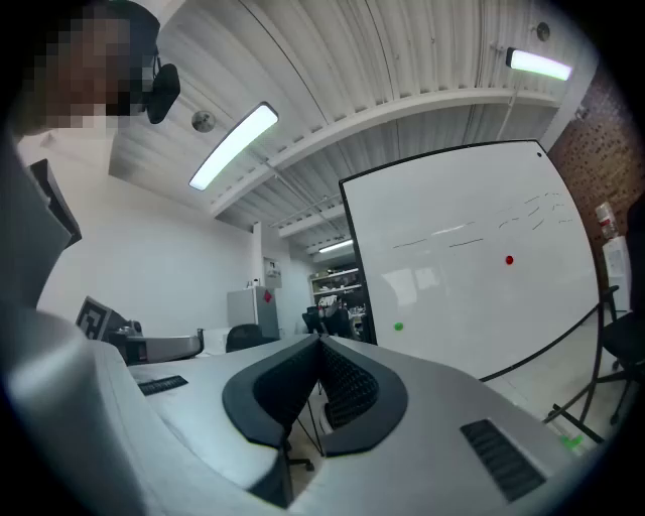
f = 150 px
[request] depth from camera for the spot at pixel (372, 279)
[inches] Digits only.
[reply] 21.7
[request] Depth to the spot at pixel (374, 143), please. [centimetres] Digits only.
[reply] 179.9
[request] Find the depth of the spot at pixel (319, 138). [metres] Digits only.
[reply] 1.496
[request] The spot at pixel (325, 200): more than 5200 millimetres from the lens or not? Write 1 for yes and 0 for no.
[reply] 0
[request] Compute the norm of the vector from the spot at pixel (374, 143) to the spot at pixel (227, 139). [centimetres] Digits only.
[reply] 184.7
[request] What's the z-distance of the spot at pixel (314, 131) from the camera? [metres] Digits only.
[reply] 1.564
